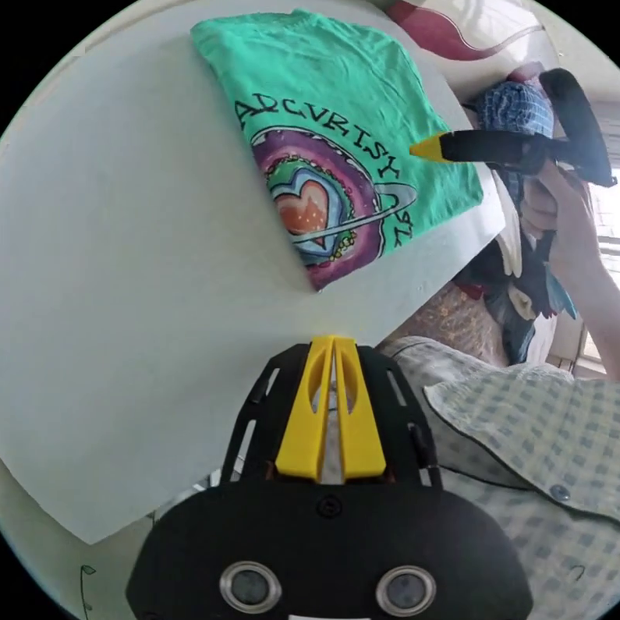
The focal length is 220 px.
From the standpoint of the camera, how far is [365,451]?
0.059m

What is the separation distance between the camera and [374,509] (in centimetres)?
3.8

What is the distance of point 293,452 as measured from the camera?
61 mm

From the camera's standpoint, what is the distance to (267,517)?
1.50 inches

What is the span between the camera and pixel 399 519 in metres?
0.034

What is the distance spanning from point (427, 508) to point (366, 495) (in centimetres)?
1.7

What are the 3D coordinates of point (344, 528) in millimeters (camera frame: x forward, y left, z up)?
(34, -6, -50)

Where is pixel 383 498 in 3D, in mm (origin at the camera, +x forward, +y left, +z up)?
(40, -17, -47)

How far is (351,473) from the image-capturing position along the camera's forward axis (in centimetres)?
5.4

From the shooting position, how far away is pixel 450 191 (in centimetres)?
20.6

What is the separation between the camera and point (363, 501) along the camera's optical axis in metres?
0.040

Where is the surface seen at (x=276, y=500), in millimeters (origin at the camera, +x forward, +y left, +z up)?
(43, 10, -48)

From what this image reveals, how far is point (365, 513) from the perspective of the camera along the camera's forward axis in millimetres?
37
